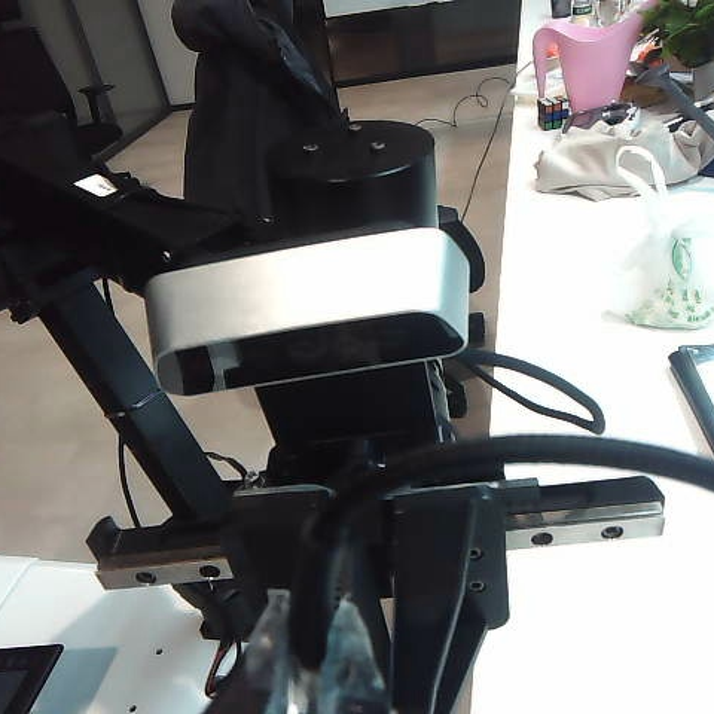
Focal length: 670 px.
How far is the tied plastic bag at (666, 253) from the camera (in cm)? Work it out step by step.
True size ≈ 19.7 cm
Edges: (661, 168), (671, 328)
Size in pixels = √((671 − 661)² + (328 − 168)²) = 160 px
Depth = focal length × true size / size in pixels = 670 × 19.7 / 160 = 82.5 cm
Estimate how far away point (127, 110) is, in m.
4.82
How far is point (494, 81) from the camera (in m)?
4.95
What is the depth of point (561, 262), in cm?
105.2
